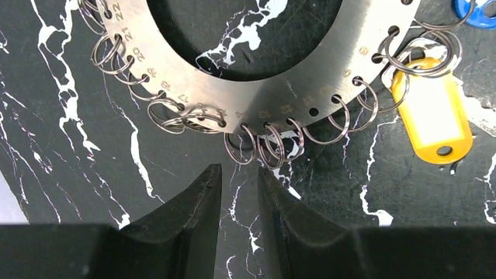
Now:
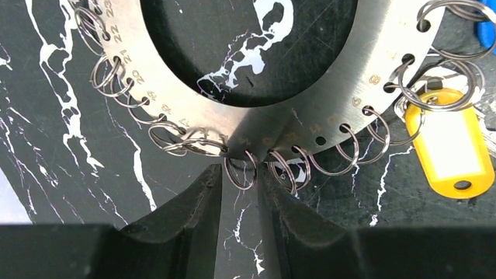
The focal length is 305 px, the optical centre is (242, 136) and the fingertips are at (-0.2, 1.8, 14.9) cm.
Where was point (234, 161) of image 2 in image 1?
[231, 137]
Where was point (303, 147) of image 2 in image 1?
[297, 119]
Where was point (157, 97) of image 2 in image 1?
[156, 74]
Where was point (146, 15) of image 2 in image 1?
out of view
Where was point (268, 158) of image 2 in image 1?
[264, 131]
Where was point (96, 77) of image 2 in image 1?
[97, 55]
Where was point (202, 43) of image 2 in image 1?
[201, 21]
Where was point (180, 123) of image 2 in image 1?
[179, 100]
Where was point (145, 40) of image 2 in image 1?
[146, 18]
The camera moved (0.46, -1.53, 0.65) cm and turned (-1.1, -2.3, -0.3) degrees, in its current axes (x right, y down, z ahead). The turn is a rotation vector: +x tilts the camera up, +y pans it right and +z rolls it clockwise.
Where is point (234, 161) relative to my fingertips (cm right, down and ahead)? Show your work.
Match in image 1: (231, 137)
Lens distortion: small
With the camera's turn undone = (231, 137) rotated by (1.1, 2.3, 0.3) degrees = (243, 131)
Shift in y = 131 - 161 = -30 px
Pixels from centre = 131 - 136 = -5 px
Depth = (focal length * move down - pixels from centre * move ahead) / shift = (305 * (-1.53) - (-5) * 0.65) / (-30) = (-466.65 - (-3.25)) / (-30) = -463.4 / (-30) = 15.4 cm
Right of the camera = (x - centre x) * depth / focal length = (234 - 242) * 15.4 / 305 = -0.4 cm
Down from the camera = (y - centre y) * depth / focal length = (161 - 136) * 15.4 / 305 = 1.3 cm
From the fingertips = (right, down, depth) - fingertips = (-0.4, 1.3, 15.4) - (-0.2, 1.8, 14.9) = (-0.2, -0.5, 0.5) cm
Would the fingertips close on that exact spot? maybe
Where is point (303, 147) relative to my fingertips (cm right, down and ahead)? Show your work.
Match in image 1: (297, 119)
Lens distortion: small
With the camera's turn undone = (297, 119) rotated by (1.1, 2.3, 0.3) degrees = (310, 113)
Shift in y = 113 - 147 = -34 px
Pixels from centre = 113 - 136 = -23 px
Depth = (focal length * move down - pixels from centre * move ahead) / shift = (305 * (-1.53) - (-23) * 0.65) / (-34) = (-466.65 - (-14.95)) / (-34) = -451.7 / (-34) = 13.3 cm
Right of the camera = (x - centre x) * depth / focal length = (303 - 242) * 13.3 / 305 = 2.7 cm
Down from the camera = (y - centre y) * depth / focal length = (147 - 136) * 13.3 / 305 = 0.5 cm
From the fingertips = (right, down, depth) - fingertips = (2.7, 0.5, 13.3) - (-0.2, 1.8, 14.9) = (2.9, -1.3, -1.6) cm
Would the fingertips close on that exact spot? no
